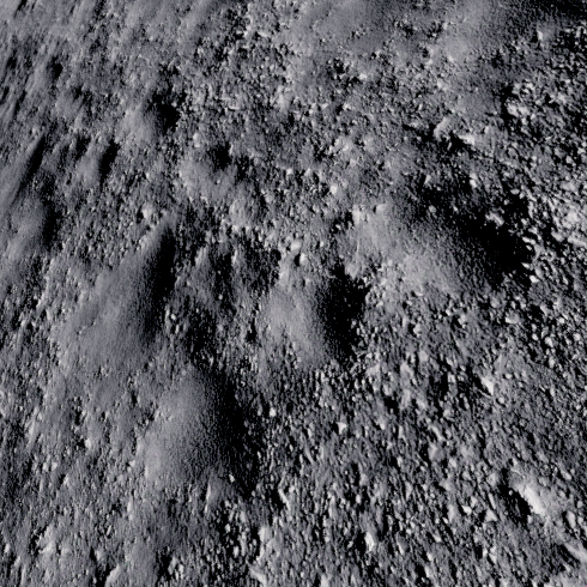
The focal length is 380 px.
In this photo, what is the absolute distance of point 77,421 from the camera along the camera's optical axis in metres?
3.50

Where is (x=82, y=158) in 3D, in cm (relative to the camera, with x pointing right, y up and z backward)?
(-301, 191, -542)

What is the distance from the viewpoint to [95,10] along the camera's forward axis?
291 inches

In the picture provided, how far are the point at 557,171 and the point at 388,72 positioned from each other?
1766 millimetres

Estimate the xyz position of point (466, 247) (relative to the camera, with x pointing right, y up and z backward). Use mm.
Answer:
(1130, 301, -2517)

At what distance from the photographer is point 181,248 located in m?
3.76

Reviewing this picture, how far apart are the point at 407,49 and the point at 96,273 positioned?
384cm

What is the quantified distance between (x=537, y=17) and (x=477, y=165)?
1.38 meters

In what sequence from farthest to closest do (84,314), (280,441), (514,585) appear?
(84,314)
(280,441)
(514,585)

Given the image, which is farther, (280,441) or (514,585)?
(280,441)

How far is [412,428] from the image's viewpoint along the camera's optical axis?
225cm

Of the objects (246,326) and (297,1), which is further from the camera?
(297,1)

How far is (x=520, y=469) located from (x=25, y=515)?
12.8ft

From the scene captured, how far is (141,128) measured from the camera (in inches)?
196

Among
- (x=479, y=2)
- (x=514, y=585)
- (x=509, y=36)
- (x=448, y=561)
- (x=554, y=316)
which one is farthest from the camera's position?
(x=479, y=2)

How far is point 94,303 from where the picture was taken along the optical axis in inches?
159

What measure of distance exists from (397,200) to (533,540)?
2179 millimetres

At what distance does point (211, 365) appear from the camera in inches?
121

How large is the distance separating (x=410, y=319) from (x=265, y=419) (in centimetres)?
121

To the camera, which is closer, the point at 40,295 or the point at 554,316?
the point at 554,316

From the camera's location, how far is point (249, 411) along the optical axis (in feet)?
9.05

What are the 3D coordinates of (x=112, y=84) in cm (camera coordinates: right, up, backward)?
(-280, 322, -589)

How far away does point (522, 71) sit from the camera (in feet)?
9.30
